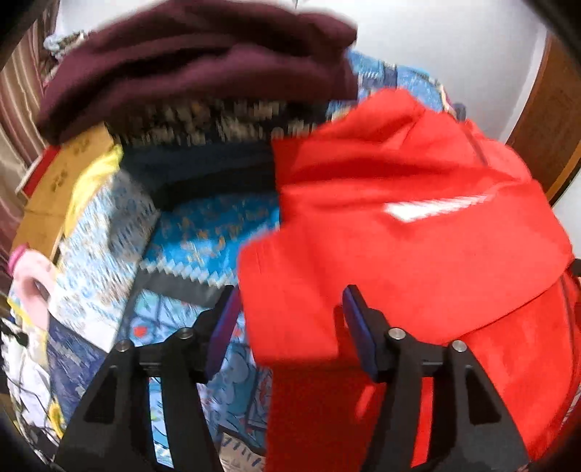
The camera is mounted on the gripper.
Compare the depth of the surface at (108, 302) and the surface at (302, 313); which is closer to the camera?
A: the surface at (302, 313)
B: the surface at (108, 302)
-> A: the surface at (302, 313)
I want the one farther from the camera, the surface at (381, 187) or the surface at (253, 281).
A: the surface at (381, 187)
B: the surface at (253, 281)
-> A: the surface at (381, 187)
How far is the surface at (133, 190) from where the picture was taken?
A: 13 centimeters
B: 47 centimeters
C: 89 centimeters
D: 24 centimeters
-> D: 24 centimeters
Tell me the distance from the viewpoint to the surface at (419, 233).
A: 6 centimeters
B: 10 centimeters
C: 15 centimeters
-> C: 15 centimeters
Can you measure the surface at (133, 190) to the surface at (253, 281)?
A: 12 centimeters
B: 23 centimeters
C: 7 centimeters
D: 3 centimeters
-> B: 23 centimeters
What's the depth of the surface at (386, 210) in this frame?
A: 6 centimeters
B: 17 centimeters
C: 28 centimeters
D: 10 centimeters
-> B: 17 centimeters
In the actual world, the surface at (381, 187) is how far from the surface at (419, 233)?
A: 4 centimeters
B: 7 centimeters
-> B: 7 centimeters
